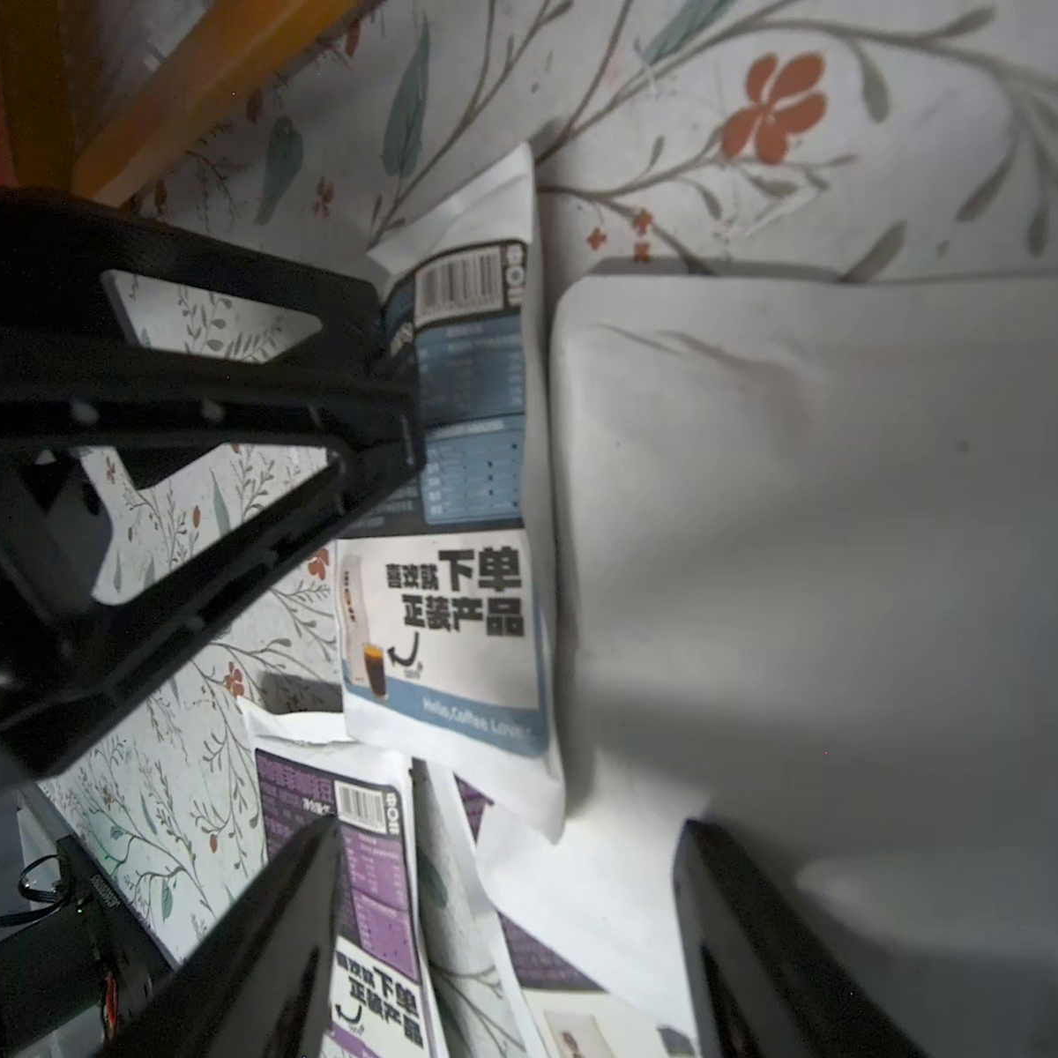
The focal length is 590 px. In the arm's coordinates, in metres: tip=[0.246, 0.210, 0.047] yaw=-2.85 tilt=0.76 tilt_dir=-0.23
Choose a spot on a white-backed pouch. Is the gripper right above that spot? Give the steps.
White-backed pouch: at (930, 551)
Where the gripper would land: (606, 785)
Offset right in the picture ≈ 0.048 m
Offset up in the picture ≈ 0.047 m
Picture right, in the arm's axes = (cos(yaw), sin(yaw)) = (cos(-2.85), sin(-2.85)) = (-0.958, -0.287)
Picture up, in the arm's axes = (-sin(yaw), cos(yaw)) = (0.287, -0.958)
Move = offset right × picture right + offset up × picture up = 0.048 × (-0.958, -0.287) + 0.047 × (0.287, -0.958) = (-0.032, -0.059) m
Goal = tip + move = (0.246, 0.210) + (-0.032, -0.059) = (0.214, 0.151) m
Distance to move = √((-0.032)² + (-0.059)²) = 0.067 m
Lined up (within 0.02 m)? 0.067 ≥ 0.02, so no
